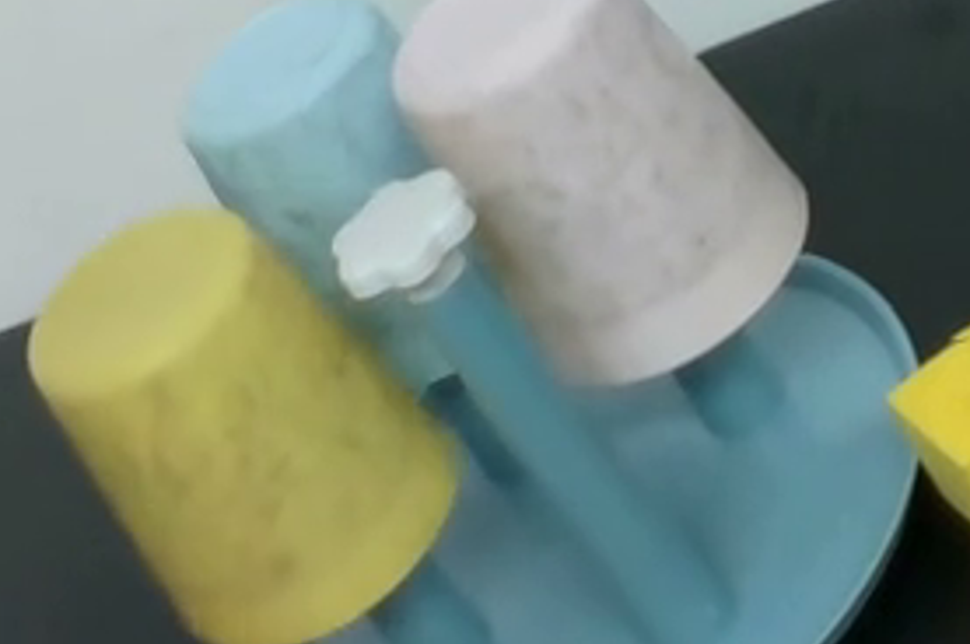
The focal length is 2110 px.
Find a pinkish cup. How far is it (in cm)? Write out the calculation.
Position in the image: (604, 166)
Opposite edges: (487, 242), (705, 68)
Size in pixels = √((705 − 487)² + (242 − 68)²) = 279 px
Real size ≈ 5.6 cm
Depth = focal length × real size / size in pixels = 2110 × 5.6 / 279 = 42.4 cm
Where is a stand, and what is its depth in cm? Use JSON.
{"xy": [849, 519], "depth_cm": 42.3}
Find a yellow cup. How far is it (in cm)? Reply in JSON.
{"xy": [236, 421], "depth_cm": 36.3}
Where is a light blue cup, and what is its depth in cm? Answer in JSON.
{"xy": [285, 110], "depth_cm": 42.4}
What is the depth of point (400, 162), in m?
0.42
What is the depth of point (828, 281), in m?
0.47
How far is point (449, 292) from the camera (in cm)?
38.2
